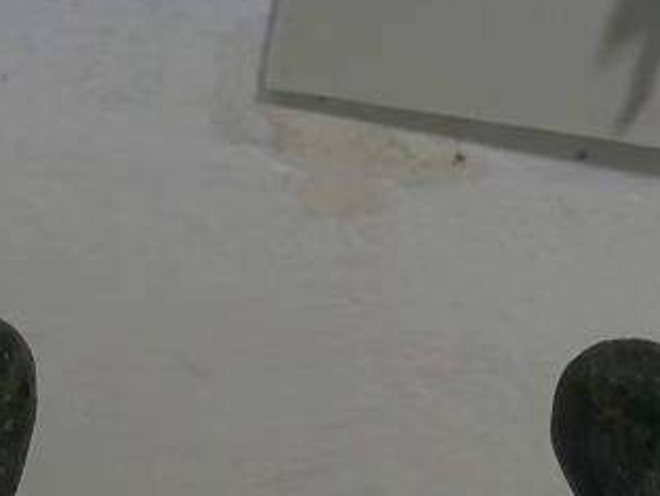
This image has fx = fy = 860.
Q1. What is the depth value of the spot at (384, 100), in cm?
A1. around 39 cm

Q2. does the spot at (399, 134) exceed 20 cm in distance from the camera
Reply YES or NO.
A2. YES

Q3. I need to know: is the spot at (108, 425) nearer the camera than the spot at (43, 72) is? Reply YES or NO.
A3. NO

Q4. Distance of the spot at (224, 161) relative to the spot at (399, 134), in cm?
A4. around 8 cm

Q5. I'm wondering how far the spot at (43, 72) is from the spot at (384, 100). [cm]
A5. around 15 cm

